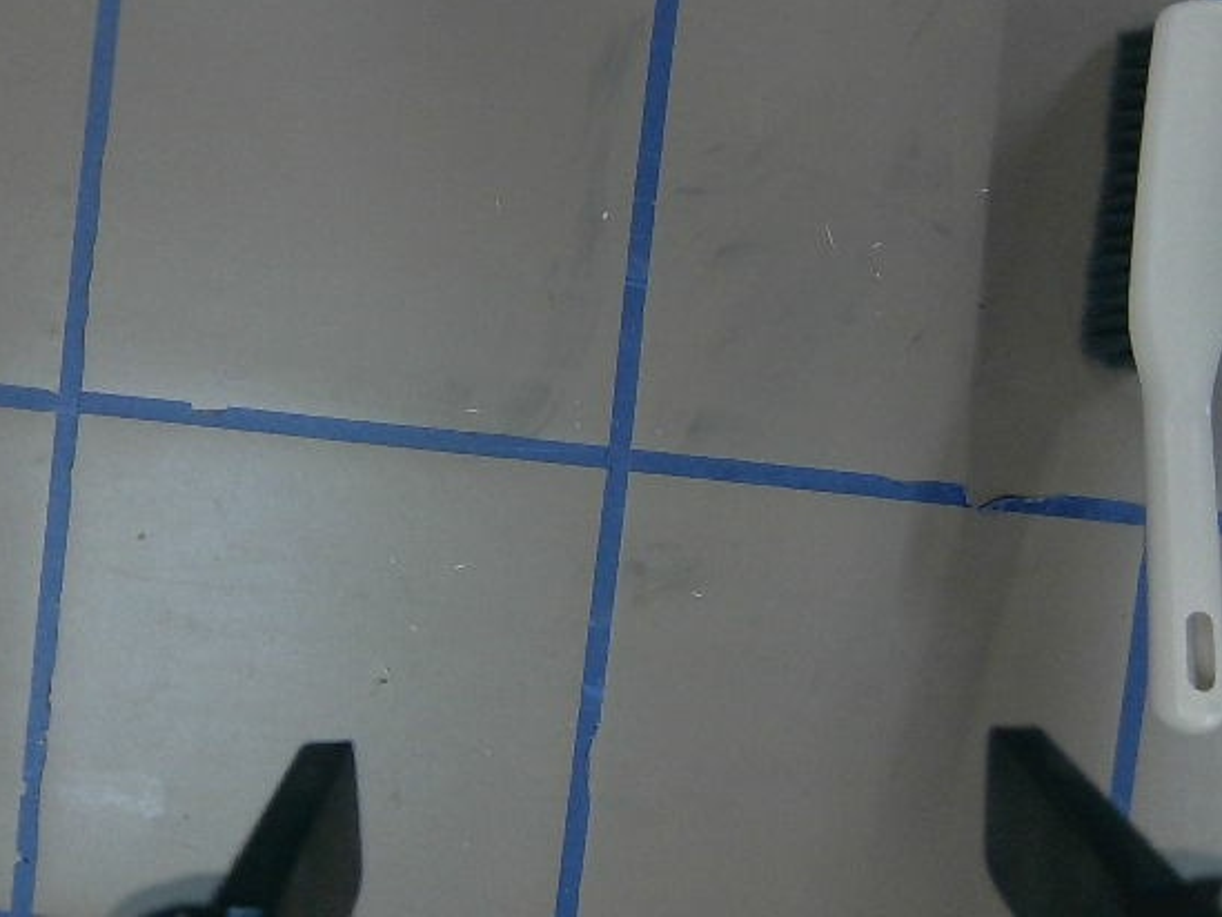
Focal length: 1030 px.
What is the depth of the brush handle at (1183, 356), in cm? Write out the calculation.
Actual size ~ 27.0 cm
Opposite edges: (1168, 721), (1199, 1)
Size in the image = sqrt((1199 - 1168)**2 + (721 - 1)**2) = 721 px
Depth = focal length * actual size / size in the image = 1030 * 27.0 / 721 = 38.6 cm
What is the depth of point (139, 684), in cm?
46.0
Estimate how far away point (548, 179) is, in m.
0.45
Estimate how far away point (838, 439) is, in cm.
45.3
